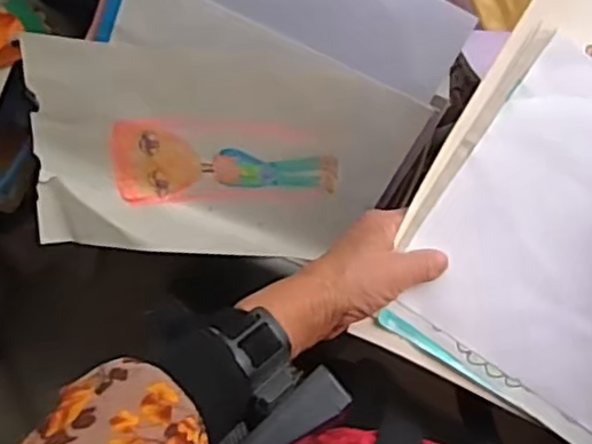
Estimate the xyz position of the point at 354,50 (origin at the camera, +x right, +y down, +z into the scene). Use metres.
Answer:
(0.049, -0.143, 0.581)

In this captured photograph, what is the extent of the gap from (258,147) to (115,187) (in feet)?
0.462

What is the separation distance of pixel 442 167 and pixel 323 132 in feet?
0.550

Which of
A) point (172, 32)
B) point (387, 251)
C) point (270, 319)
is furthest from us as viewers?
point (172, 32)

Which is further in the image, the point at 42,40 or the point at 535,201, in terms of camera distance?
the point at 42,40

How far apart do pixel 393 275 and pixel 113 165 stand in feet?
1.058

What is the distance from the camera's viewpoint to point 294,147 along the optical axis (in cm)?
64.6

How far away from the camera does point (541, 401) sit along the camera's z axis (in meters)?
0.521

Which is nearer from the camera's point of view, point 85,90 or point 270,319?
point 270,319

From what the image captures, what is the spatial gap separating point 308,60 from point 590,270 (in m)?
0.286

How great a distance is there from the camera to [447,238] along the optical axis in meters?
0.505

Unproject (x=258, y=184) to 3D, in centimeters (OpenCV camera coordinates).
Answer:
(-3.4, -3.6, 67.5)

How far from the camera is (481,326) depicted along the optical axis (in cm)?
51.6

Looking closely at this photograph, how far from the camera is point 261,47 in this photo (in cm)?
59.7

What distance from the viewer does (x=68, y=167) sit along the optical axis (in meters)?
0.675

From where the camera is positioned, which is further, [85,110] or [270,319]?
[85,110]

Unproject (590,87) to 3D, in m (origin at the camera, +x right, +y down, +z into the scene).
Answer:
(0.217, -0.099, 0.495)

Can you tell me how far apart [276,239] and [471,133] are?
0.262 m

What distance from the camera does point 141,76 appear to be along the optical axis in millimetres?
624

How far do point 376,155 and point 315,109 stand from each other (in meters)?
0.068

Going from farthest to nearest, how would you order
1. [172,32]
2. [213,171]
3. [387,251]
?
1. [213,171]
2. [172,32]
3. [387,251]

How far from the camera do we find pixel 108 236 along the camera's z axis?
0.698 meters

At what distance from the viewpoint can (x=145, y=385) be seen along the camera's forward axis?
0.381m
